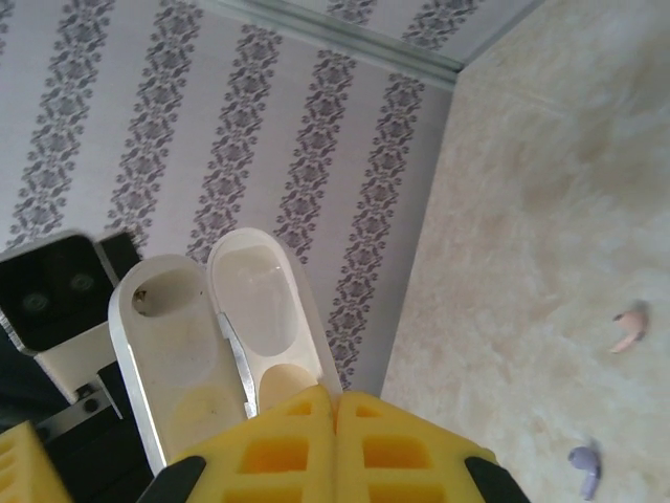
Comparing the point at (316, 351) with the point at (586, 159), the nearer to the camera is the point at (316, 351).
Of the point at (392, 212) and the point at (497, 145), the camera is closer to the point at (497, 145).
The point at (205, 427) lies at roughly 97 mm from the camera.
In terms of distance to the camera, between the point at (184, 49) and the point at (328, 417) the larger belongs to the point at (184, 49).
